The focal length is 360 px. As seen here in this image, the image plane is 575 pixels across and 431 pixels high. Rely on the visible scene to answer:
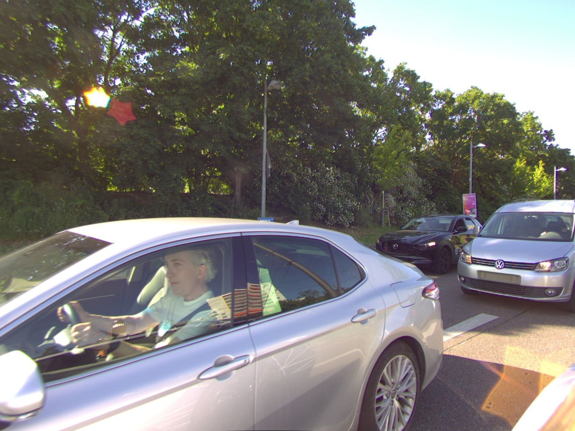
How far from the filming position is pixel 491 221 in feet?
24.4

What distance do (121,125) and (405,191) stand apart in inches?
816

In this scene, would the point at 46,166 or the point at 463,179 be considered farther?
the point at 463,179

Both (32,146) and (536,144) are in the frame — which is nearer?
(32,146)

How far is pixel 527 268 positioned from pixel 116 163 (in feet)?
50.4

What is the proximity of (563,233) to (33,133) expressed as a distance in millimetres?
17391

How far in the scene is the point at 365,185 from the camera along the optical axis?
25152 millimetres

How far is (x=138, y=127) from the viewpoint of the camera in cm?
1209

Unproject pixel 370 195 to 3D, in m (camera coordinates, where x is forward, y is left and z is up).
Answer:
(24.73, -5.65, 1.30)

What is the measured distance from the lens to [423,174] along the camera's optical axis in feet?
101

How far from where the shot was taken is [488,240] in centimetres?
669

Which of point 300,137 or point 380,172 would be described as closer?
point 300,137

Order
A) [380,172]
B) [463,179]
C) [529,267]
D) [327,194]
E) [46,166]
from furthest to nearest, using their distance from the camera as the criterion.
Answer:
[463,179] > [380,172] > [327,194] > [46,166] > [529,267]

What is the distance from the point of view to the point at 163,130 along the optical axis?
13.1m

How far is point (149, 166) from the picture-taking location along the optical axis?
41.1 ft

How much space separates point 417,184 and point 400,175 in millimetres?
1405

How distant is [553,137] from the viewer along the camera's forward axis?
164 feet

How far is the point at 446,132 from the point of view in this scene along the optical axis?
28655 mm

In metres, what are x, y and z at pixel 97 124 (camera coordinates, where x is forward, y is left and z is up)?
(11.13, 6.08, 2.80)

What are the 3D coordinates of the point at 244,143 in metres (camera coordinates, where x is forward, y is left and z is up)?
(15.33, 1.88, 3.00)

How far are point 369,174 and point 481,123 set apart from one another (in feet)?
40.0

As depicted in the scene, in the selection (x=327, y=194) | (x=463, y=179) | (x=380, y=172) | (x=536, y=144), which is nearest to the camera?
(x=327, y=194)

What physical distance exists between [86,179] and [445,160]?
1054 inches
